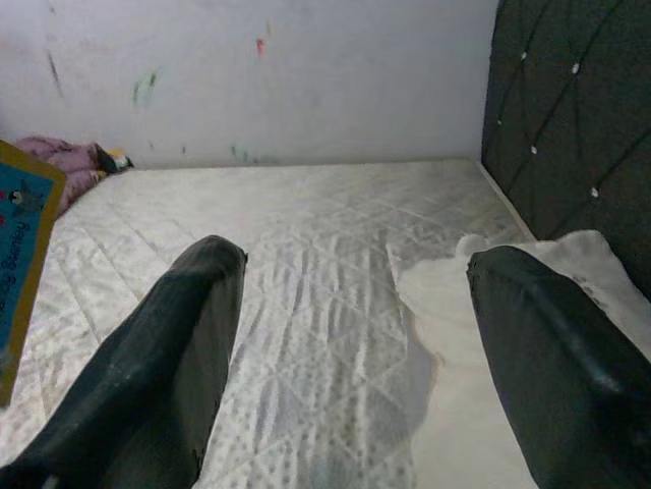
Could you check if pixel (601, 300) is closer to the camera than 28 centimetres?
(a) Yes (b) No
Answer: (b)
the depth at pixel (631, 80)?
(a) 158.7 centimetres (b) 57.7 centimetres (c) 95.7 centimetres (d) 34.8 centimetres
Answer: (b)
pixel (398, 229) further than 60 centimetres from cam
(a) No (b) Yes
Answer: (b)
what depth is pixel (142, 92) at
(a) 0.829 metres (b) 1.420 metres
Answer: (b)
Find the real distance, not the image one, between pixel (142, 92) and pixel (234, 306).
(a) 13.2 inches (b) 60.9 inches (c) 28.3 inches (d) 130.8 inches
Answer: (b)
